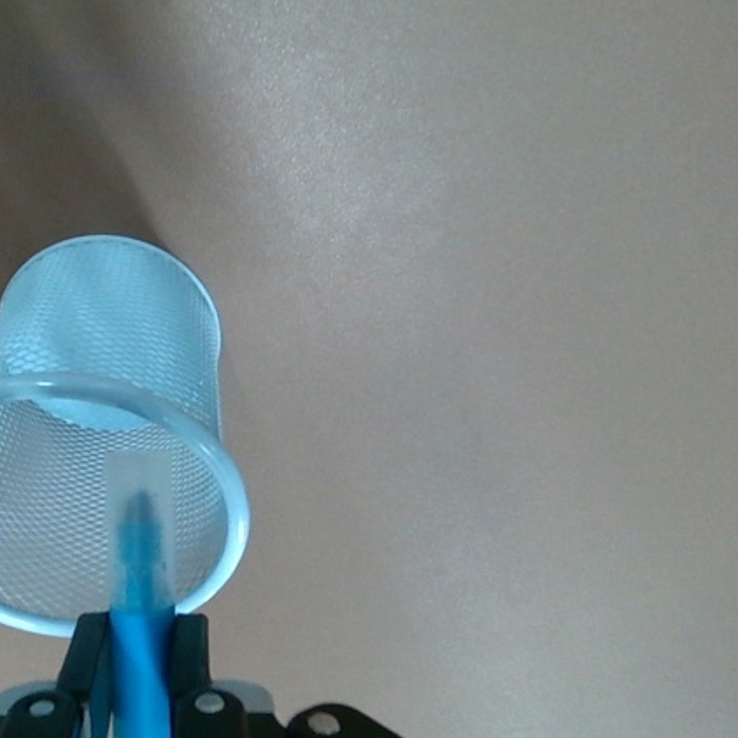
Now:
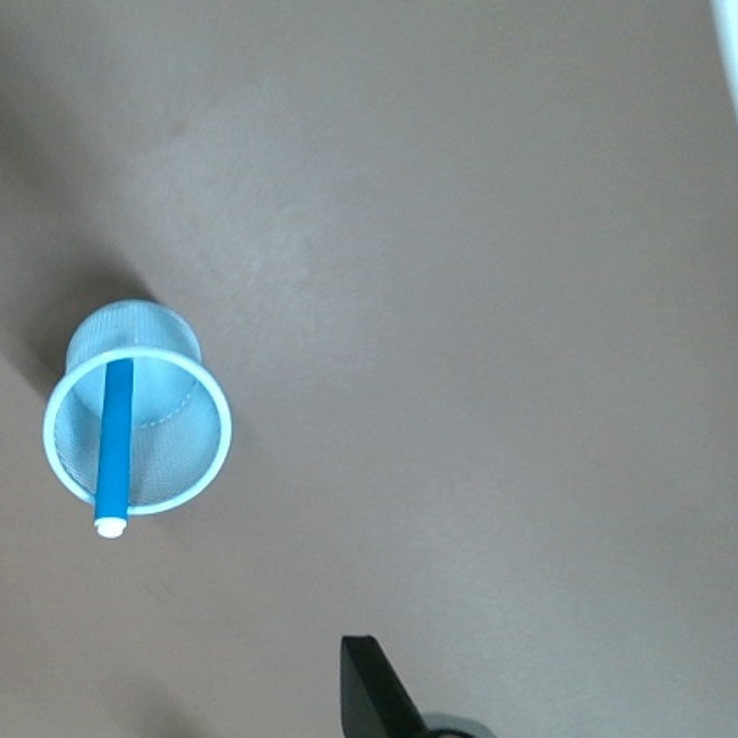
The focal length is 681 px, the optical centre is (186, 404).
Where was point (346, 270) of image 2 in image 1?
[503, 247]
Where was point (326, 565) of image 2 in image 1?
[342, 635]
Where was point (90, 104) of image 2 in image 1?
out of view
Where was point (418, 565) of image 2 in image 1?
[464, 652]
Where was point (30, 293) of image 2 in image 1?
out of view
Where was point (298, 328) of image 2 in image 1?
[395, 327]
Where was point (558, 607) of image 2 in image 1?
[625, 720]
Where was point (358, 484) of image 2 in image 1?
[416, 552]
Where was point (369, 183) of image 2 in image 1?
[600, 95]
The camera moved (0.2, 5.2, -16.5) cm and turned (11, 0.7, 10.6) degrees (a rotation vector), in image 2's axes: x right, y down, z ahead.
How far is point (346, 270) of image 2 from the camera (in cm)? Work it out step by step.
In image 1: (503, 247)
Lens distortion: small
Corrected for the turn = (503, 247) rotated by (-11, -0.7, -10.6) degrees = (462, 328)
Disparity in x = 462 − 346 = 116 px
Pixels from centre = 462 − 186 = 276 px
Depth = (focal length × move right − pixels from centre × move ahead) / disparity = (681 × 0.2 − 276 × (-16.5)) / 116 = (136.2 − (-4554)) / 116 = 4690.2 / 116 = 40.4 cm
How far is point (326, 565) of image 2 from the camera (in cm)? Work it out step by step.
In image 1: (342, 635)
Lens distortion: small
Corrected for the turn = (342, 635) rotated by (-11, -0.7, -10.6) degrees = (402, 755)
Disparity in y = 755 − 565 = 190 px
Pixels from centre = 755 − 404 = 351 px
Depth = (focal length × move down − pixels from centre × move ahead) / disparity = (681 × 5.2 − 351 × (-16.5)) / 190 = (3541.2 − (-5791.5)) / 190 = 9332.7 / 190 = 49.1 cm
